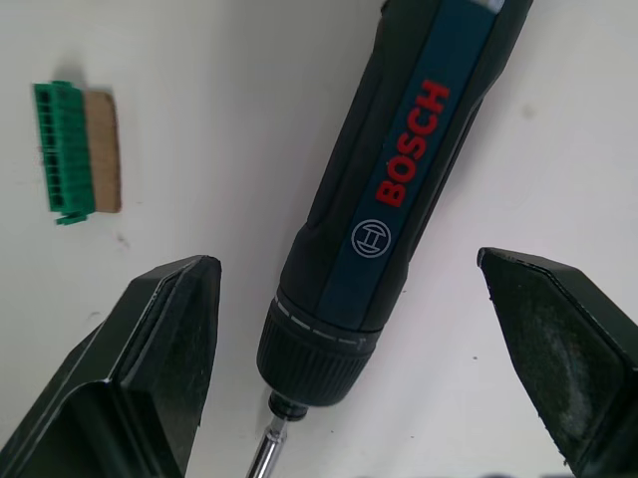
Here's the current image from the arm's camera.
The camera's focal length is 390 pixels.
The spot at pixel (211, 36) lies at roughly 124mm from the camera.
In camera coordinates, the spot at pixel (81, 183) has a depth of 137mm.
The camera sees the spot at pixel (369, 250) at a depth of 107mm.
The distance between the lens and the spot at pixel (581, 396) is 66mm.
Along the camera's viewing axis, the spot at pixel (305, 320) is 115mm out.
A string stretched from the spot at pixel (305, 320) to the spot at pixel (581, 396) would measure 69mm.
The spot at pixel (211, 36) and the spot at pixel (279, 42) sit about 22mm from each other.
